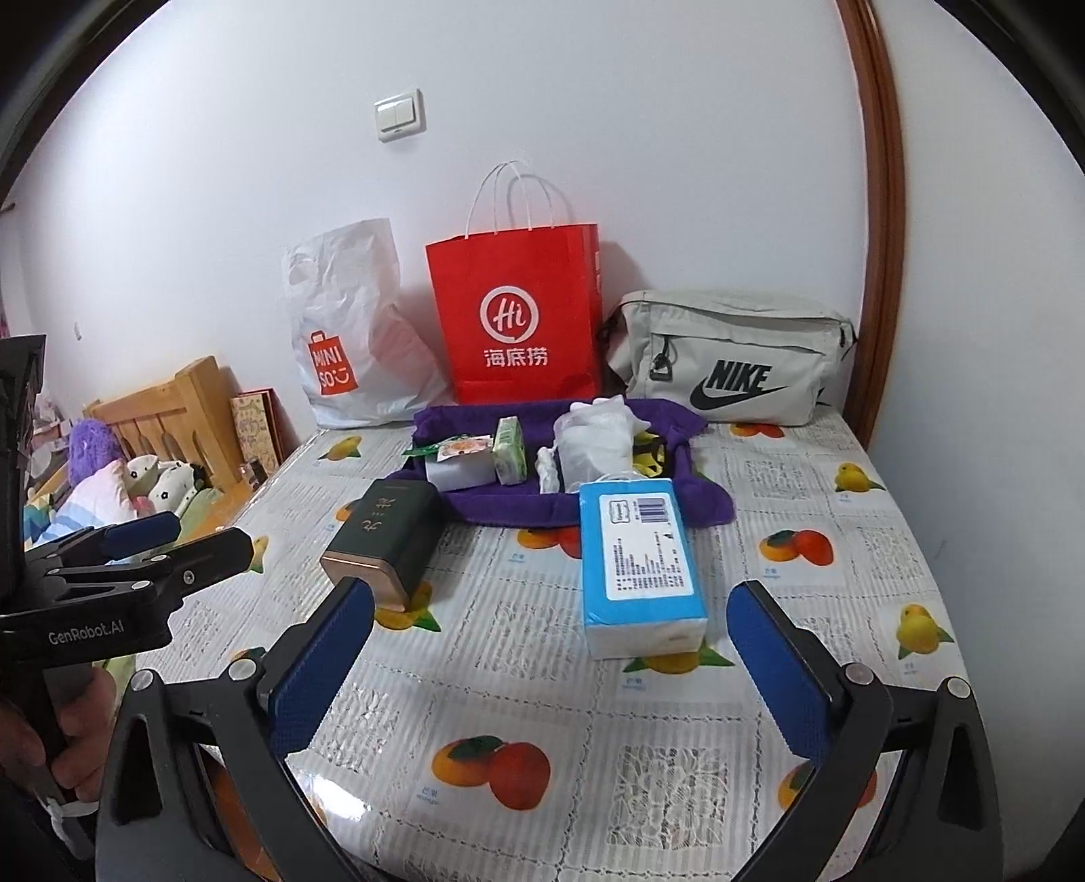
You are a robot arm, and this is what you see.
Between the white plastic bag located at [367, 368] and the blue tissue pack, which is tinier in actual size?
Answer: blue tissue pack
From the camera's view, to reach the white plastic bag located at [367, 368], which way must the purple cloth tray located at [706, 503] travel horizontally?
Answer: left
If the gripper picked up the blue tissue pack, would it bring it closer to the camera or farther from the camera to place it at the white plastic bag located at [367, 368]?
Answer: farther
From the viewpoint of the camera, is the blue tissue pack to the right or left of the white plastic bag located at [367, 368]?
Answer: right
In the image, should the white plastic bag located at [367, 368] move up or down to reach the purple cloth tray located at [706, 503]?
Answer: down
